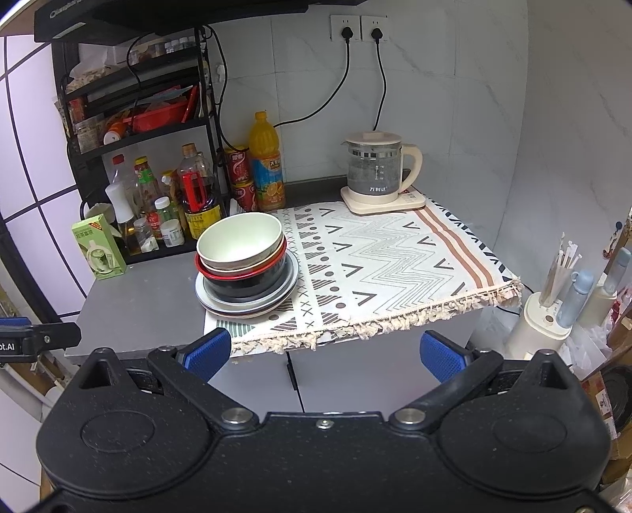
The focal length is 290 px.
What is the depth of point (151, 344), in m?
0.449
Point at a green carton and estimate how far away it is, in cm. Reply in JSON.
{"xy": [98, 249], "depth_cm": 55.8}
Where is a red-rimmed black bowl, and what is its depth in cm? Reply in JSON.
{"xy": [244, 282], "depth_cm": 43.9}
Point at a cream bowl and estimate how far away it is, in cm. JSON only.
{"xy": [239, 241], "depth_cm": 52.6}
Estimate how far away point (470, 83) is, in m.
0.777
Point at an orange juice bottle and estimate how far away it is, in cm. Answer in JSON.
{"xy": [266, 164], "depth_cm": 72.3}
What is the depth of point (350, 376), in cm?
60.4
